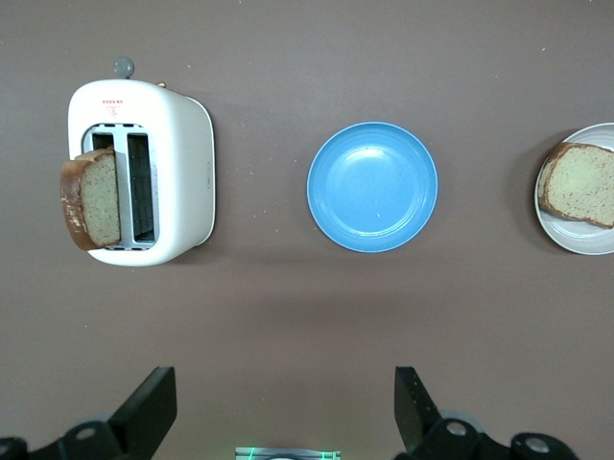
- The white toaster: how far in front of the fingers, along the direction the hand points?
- 30.3 centimeters
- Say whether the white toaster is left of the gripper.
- yep
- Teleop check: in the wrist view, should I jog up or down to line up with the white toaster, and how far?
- up by 11.2 centimeters
